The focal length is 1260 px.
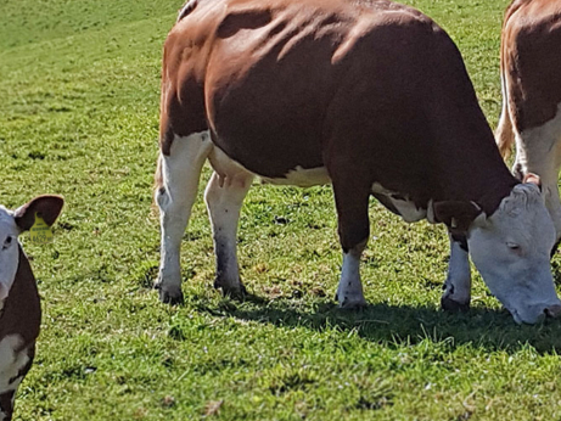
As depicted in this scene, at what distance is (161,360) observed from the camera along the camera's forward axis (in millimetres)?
9373

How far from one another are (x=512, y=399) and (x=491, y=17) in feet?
63.7

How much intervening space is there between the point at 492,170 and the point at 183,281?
3961 millimetres

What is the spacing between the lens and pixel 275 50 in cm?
1036

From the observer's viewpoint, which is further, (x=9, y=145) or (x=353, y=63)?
(x=9, y=145)

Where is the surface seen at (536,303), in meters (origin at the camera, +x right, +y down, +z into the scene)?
(1.87, 0.68, 9.13)

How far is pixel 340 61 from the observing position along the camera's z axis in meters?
9.80

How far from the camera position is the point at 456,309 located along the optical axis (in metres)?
9.68

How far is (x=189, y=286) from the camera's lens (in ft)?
39.2

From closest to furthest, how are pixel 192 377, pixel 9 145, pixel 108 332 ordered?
1. pixel 192 377
2. pixel 108 332
3. pixel 9 145

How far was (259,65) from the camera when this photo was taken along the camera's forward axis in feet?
34.0

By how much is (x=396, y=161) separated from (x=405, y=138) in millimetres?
215

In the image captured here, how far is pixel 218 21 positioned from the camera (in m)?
11.1

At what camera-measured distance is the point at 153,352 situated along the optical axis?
963 centimetres

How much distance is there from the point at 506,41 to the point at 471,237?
7.38 feet

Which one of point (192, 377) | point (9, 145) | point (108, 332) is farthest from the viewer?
point (9, 145)

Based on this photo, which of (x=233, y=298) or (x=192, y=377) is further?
(x=233, y=298)

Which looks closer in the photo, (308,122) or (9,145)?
(308,122)

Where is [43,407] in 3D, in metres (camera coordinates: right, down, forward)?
(-1.63, 1.35, 8.81)

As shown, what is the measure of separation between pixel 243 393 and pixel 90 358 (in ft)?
5.72

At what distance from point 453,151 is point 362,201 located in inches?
32.3

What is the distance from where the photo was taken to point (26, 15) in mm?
44907

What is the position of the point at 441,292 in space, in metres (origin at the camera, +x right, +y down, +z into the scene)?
(1.37, 0.70, 10.68)
